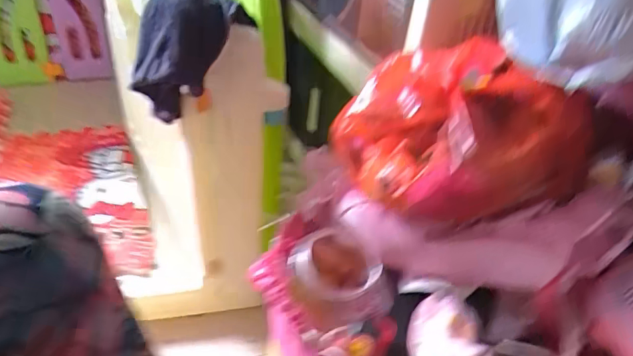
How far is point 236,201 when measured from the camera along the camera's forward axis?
2.726 ft

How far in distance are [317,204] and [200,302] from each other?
38.6 cm

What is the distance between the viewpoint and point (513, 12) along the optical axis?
48.6cm

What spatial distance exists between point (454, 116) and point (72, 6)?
1360 millimetres

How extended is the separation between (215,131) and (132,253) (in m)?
0.424

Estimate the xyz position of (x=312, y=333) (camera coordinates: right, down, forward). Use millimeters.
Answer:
(-4, 148, 453)

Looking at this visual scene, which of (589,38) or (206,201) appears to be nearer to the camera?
(589,38)

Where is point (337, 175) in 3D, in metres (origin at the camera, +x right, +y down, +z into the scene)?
(0.026, -0.003, 0.582)

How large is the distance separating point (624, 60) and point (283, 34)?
0.730m

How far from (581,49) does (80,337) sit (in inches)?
19.58

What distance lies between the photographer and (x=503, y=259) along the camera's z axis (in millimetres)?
506

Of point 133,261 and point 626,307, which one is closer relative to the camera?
point 626,307

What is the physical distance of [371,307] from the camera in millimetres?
523

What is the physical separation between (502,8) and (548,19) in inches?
2.08

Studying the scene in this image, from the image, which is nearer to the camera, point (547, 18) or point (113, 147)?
point (547, 18)

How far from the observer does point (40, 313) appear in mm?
326

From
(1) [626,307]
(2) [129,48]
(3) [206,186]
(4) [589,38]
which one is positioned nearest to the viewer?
(4) [589,38]

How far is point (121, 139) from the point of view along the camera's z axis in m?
1.205

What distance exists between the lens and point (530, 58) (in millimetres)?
505

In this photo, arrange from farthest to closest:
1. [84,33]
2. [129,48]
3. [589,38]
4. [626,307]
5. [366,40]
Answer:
[84,33]
[366,40]
[129,48]
[626,307]
[589,38]

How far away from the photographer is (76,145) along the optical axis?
127.6 centimetres

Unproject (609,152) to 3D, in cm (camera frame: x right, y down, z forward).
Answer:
(43.2, -3.8, 70.7)

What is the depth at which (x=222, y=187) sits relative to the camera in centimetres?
80.7
